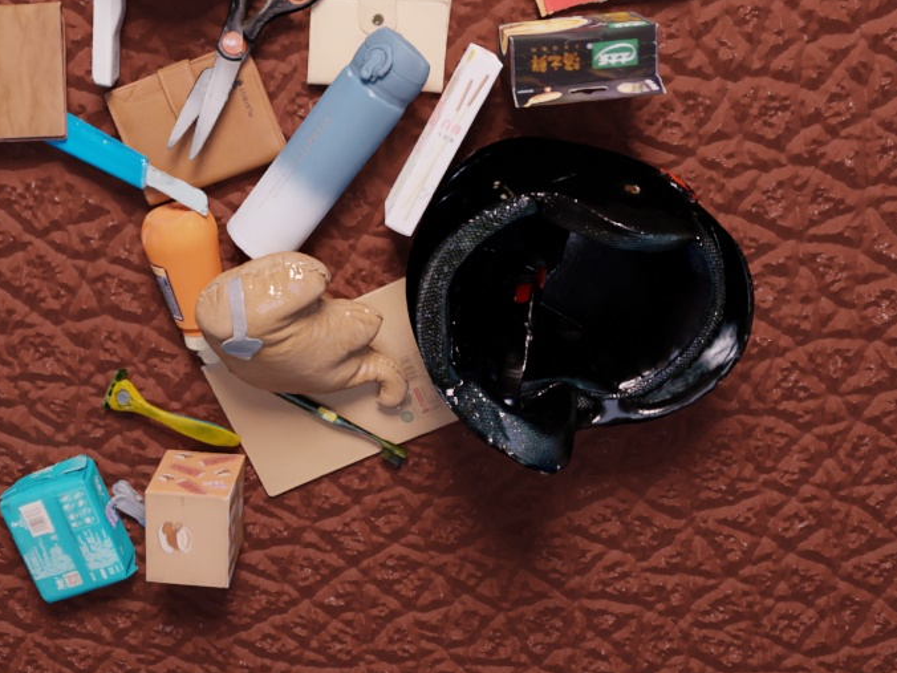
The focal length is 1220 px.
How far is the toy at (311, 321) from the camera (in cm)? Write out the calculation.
Edges: (202, 335), (394, 362)
True size across the line of sight ≈ 16.9 cm
Size in pixels = sqrt((394 - 202)^2 + (362 - 335)^2) = 194 px
Depth = focal length * true size / size in pixels = 1220 * 16.9 / 194 = 106.3 cm
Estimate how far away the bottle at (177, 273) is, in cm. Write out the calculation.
Edges: (186, 207), (202, 361)
True size across the line of sight ≈ 13.7 cm
Size in pixels = sqrt((202 - 186)^2 + (361 - 207)^2) = 155 px
Depth = focal length * true size / size in pixels = 1220 * 13.7 / 155 = 107.8 cm
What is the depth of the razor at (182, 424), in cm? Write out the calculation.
Edges: (109, 383), (237, 447)
True size across the line of sight ≈ 13.3 cm
Size in pixels = sqrt((237 - 109)^2 + (447 - 383)^2) = 143 px
Depth = focal length * true size / size in pixels = 1220 * 13.3 / 143 = 113.5 cm
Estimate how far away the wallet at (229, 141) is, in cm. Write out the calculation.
Edges: (119, 136), (262, 79)
True size across the line of sight ≈ 13.2 cm
Size in pixels = sqrt((262 - 119)^2 + (136 - 79)^2) = 154 px
Depth = focal length * true size / size in pixels = 1220 * 13.2 / 154 = 104.6 cm
